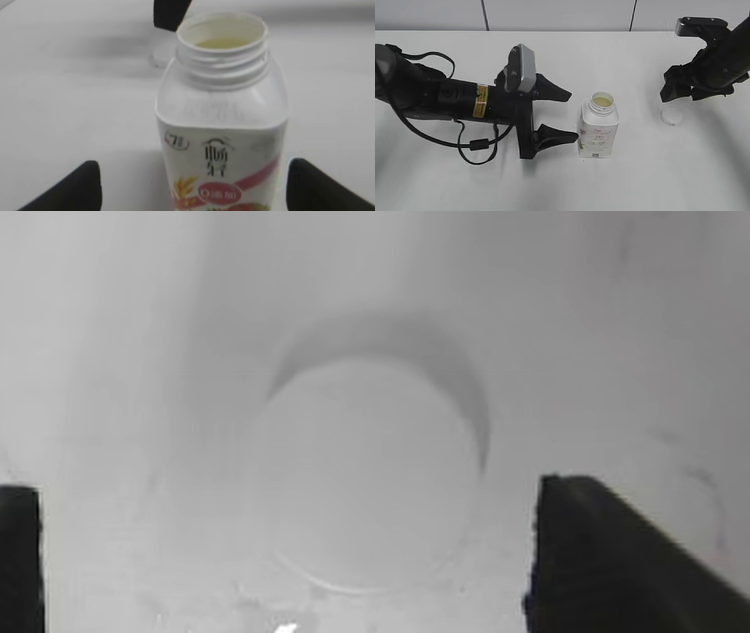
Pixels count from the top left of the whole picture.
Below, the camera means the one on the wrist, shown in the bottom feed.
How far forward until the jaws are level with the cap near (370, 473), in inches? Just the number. 1.8
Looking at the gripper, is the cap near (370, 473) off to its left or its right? right
